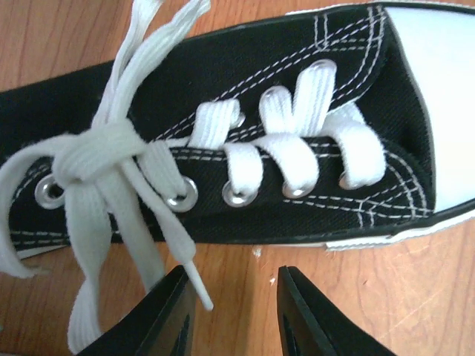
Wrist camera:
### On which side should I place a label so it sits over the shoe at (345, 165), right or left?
Right

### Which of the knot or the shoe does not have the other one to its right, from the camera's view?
The shoe

